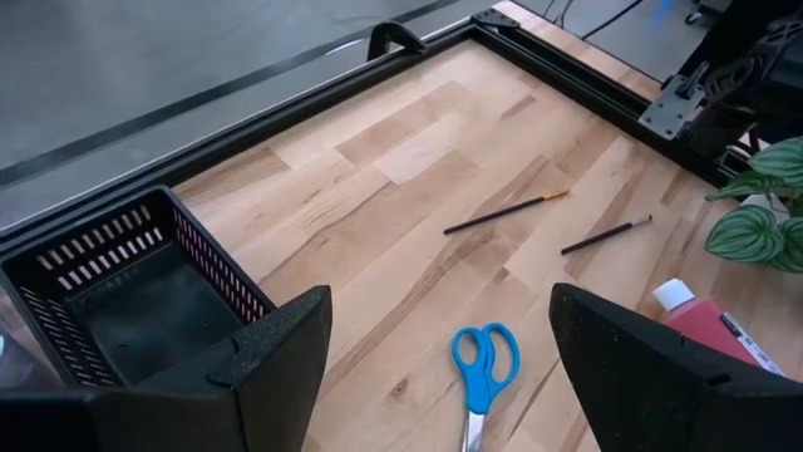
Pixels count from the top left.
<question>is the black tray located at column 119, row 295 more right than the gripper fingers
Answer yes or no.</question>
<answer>No.</answer>
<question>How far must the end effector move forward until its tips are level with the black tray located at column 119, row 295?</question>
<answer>Around 17.3 cm to go.</answer>
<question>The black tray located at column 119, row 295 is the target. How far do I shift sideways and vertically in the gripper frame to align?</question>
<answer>You'd move 22.8 cm left and 9.6 cm down.</answer>
